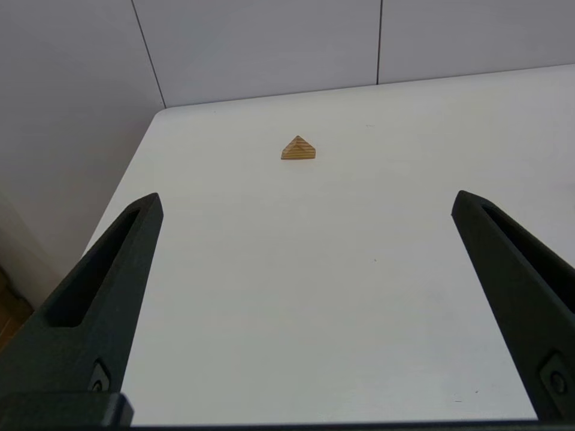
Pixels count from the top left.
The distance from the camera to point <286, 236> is 43cm.
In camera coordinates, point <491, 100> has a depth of 62cm.
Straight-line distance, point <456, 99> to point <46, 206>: 89cm.
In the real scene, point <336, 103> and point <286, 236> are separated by 33cm, point to point.
